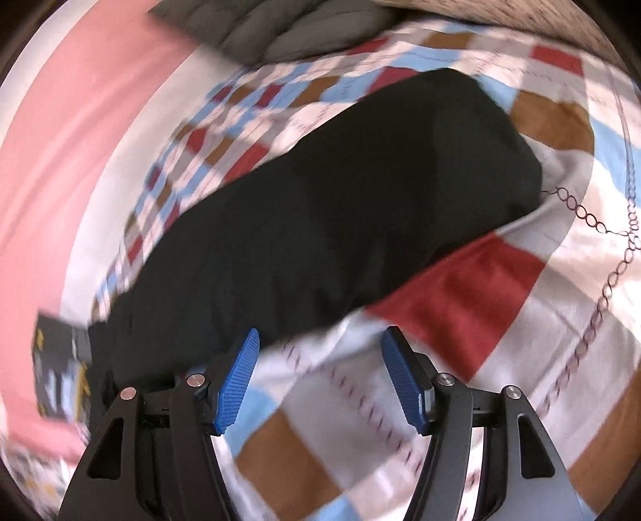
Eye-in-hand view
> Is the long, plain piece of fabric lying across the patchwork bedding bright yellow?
No, the long, plain piece of fabric is black.
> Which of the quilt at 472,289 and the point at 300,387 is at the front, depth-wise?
the quilt at 472,289
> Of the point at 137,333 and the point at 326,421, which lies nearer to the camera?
the point at 326,421
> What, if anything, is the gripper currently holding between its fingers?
Nothing
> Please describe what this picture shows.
A gripper with two blue-padded fingers is positioned over a multicoloured patchwork quilt on which a long black piece of fabric lies, with pink fabric to the left and dark grey and beige soft items at the top.
